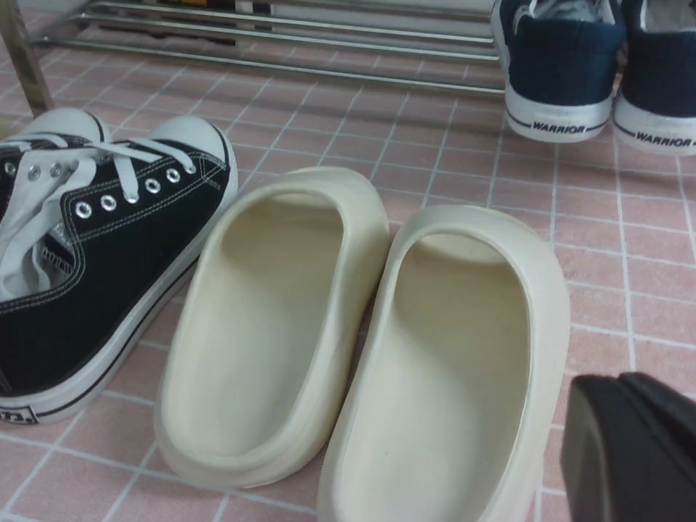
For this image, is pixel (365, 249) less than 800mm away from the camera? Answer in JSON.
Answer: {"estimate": true}
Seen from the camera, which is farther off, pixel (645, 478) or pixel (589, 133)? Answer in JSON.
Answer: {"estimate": "pixel (589, 133)"}
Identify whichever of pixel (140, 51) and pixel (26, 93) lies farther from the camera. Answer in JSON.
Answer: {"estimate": "pixel (140, 51)"}
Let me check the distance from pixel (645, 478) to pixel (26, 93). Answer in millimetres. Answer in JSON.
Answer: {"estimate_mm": 639}
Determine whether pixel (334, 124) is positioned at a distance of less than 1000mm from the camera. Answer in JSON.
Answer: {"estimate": true}
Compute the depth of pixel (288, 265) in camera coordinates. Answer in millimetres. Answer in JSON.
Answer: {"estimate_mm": 417}
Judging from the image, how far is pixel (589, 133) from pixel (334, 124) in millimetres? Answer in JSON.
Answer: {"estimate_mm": 246}
